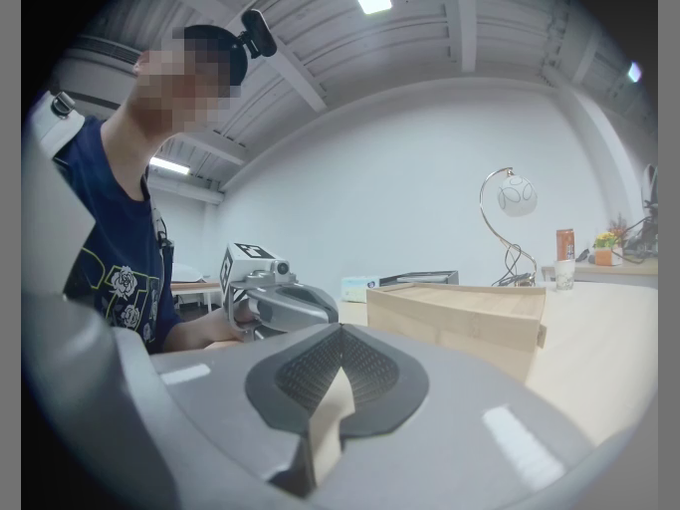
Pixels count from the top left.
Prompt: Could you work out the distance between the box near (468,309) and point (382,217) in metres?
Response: approximately 1.25 metres

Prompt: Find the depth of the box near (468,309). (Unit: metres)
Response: approximately 0.10 metres

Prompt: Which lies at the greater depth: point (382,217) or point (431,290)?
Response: point (382,217)

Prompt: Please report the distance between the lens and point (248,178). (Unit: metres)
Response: approximately 2.42 metres

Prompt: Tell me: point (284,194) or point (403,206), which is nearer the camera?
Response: point (403,206)

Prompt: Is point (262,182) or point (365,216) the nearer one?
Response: point (365,216)

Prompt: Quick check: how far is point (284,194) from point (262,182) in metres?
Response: approximately 0.70 metres

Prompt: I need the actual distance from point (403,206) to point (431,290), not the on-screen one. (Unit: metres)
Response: approximately 1.11 metres

